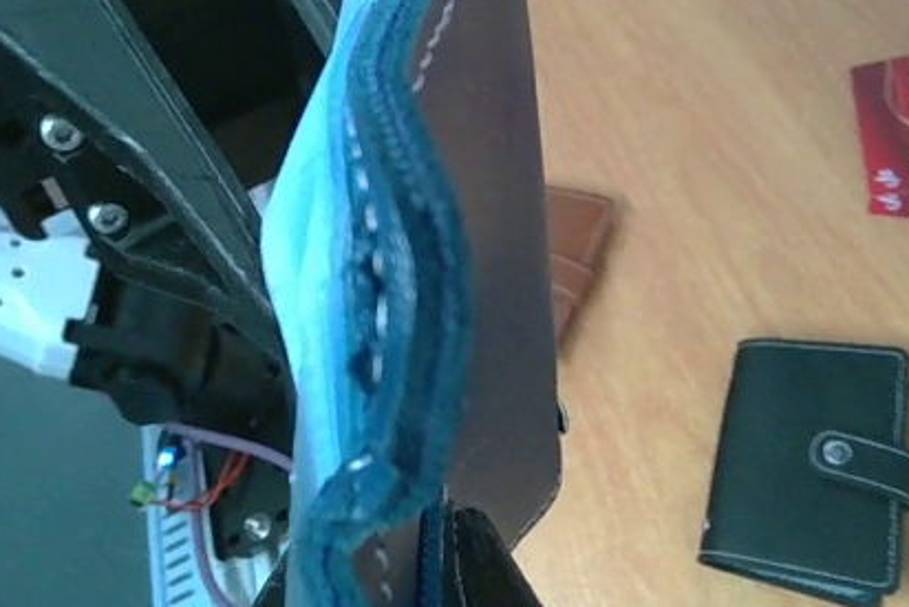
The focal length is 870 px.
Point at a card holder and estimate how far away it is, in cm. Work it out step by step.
Location: (815, 464)
Opposite edges: (795, 590), (837, 345)
Span in pixels = √((837 − 795)² + (590 − 345)²) = 249 px
True span ≈ 10.8 cm
Depth = focal length × true span / span in pixels = 870 × 10.8 / 249 = 37.7 cm
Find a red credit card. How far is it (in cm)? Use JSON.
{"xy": [907, 188], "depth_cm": 42.5}
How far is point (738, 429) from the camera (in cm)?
39.3
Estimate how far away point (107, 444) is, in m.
0.609
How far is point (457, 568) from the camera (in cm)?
7.5
